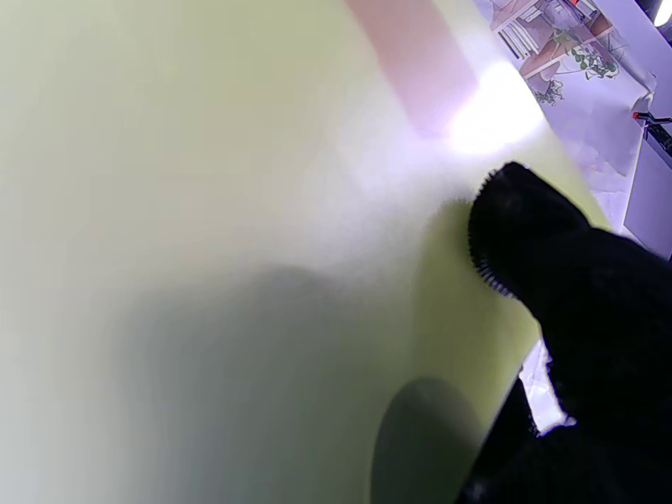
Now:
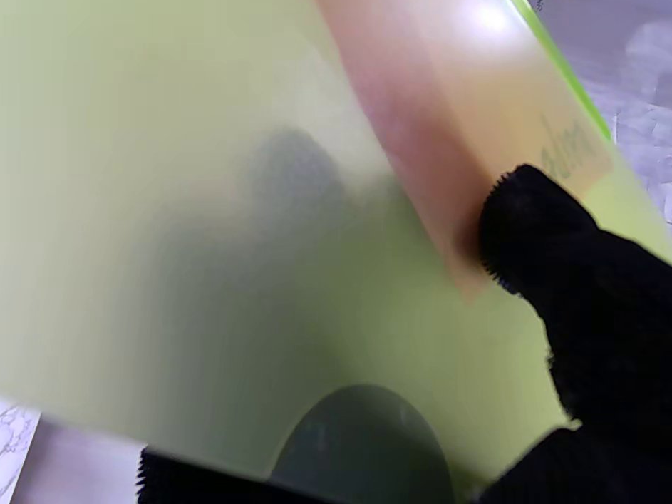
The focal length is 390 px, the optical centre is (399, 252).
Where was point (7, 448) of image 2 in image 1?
out of view
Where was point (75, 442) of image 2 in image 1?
out of view
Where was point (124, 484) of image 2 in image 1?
out of view
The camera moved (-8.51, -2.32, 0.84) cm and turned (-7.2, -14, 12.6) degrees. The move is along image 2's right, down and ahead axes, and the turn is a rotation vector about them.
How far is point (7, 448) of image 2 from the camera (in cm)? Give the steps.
Same point in image 1: out of view, so can't triangulate
Depth ≈ 36.0 cm
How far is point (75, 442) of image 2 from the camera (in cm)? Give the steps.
Same point in image 1: out of view, so can't triangulate
Depth ≈ 42.5 cm
